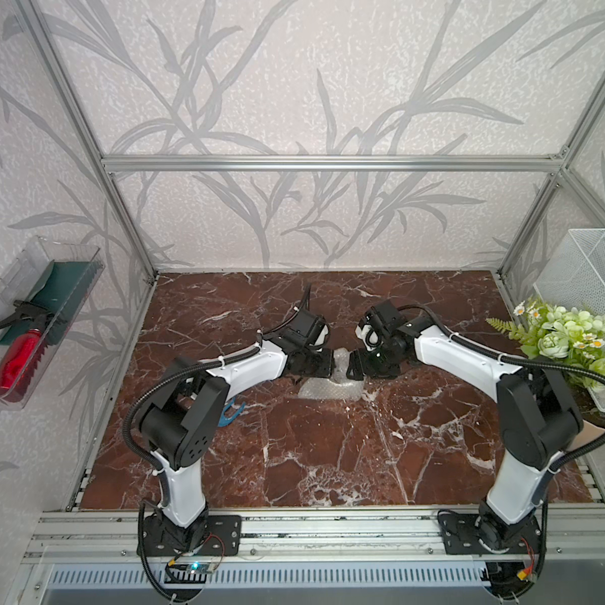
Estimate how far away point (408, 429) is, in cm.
89.5
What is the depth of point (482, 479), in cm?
82.5
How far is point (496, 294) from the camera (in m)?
1.18
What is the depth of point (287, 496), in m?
0.80
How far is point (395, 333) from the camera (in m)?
0.70
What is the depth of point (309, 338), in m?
0.77
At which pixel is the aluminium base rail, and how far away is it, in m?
(101, 535), 0.765 m
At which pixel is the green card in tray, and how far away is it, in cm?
(71, 286), 69.6 cm
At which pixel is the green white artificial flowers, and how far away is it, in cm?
(575, 337), 67.5 cm
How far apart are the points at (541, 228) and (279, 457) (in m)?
0.97
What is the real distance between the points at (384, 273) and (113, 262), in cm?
82.5
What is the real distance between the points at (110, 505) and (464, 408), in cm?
84.1
